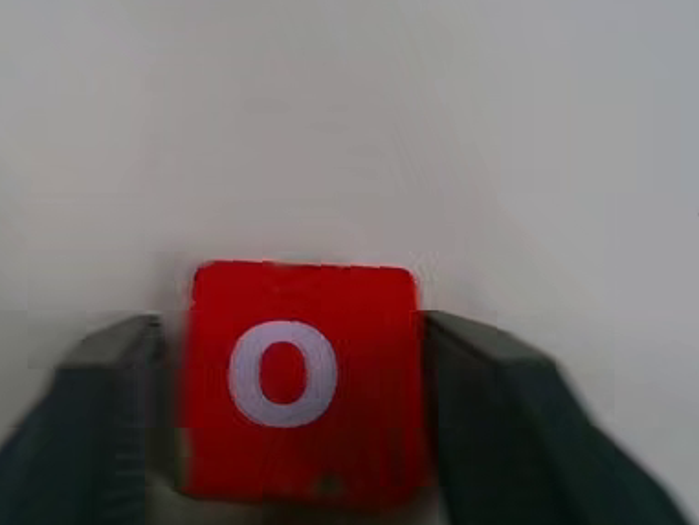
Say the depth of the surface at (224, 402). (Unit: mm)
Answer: 91
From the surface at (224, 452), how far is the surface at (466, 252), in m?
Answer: 0.052
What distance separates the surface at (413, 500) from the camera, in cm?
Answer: 10.0
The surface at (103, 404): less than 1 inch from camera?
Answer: no
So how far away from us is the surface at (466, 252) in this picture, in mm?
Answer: 119
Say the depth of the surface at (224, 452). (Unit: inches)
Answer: 3.5
